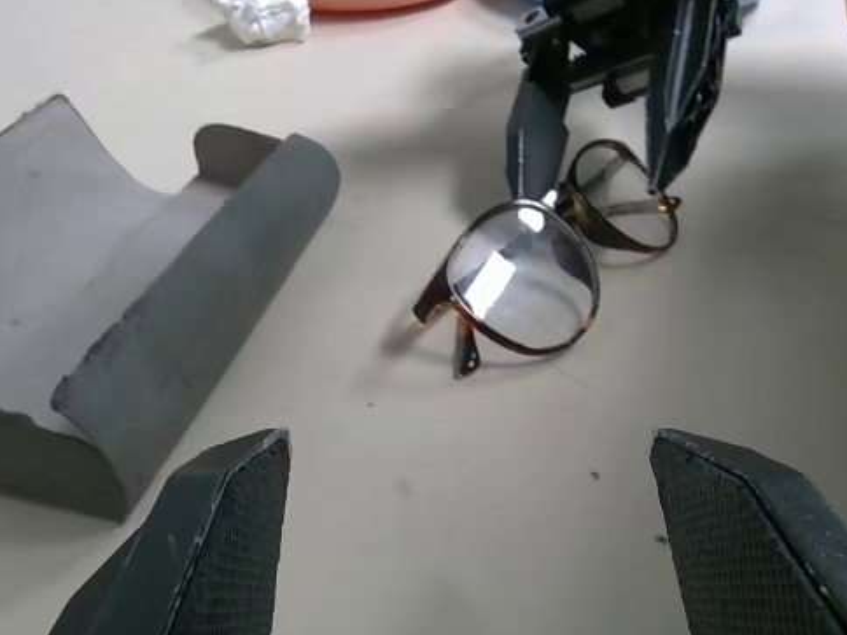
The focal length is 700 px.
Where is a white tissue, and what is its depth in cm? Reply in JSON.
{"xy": [263, 7], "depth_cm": 40.5}
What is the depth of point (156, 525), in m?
0.07
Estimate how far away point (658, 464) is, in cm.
10.5
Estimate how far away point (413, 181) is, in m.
0.29
